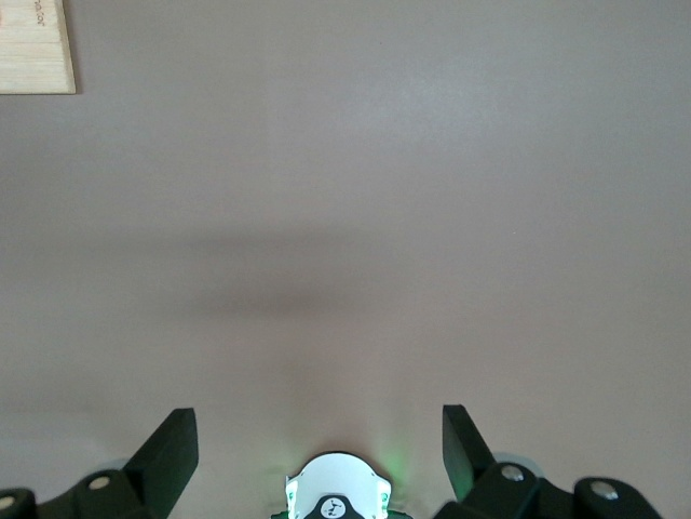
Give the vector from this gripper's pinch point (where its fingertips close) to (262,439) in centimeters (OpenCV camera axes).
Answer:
(-14.2, 26.0, 58.3)

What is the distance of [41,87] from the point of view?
1.975 ft

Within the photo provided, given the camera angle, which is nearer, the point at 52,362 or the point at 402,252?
the point at 402,252

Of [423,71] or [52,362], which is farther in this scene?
[52,362]

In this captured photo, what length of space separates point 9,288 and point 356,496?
67.0 cm

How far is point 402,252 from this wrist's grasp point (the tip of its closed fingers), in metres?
0.501

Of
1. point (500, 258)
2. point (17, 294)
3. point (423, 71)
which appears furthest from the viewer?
point (17, 294)

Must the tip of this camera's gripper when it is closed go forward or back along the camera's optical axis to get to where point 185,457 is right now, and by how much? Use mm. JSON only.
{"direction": "back", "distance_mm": 24}

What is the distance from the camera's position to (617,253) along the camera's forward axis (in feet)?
2.090

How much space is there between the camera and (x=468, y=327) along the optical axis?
677mm

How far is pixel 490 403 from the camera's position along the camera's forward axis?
27.98 inches

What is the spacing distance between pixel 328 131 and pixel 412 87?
0.134 metres

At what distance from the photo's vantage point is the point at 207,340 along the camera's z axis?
701 mm

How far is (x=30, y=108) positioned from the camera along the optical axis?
616mm

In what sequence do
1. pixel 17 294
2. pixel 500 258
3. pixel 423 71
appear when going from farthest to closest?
pixel 17 294
pixel 500 258
pixel 423 71

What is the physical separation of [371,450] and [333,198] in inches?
17.75

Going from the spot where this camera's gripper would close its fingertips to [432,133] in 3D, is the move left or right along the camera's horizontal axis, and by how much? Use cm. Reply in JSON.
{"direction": "right", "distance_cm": 13.3}

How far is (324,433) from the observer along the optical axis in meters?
0.738

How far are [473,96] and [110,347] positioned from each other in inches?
27.90

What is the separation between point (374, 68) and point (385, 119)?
0.071 m

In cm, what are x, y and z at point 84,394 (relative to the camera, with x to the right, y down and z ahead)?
(-46.9, 23.6, 73.6)

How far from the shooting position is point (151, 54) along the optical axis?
591mm

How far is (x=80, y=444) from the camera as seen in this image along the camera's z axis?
76.4 cm

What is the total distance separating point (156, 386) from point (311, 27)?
63.2 cm

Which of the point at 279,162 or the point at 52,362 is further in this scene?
the point at 52,362

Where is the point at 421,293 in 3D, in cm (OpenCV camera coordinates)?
(11.7, 5.1, 66.6)

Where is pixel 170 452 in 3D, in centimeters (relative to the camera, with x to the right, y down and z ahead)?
(-5.4, 5.8, 12.7)
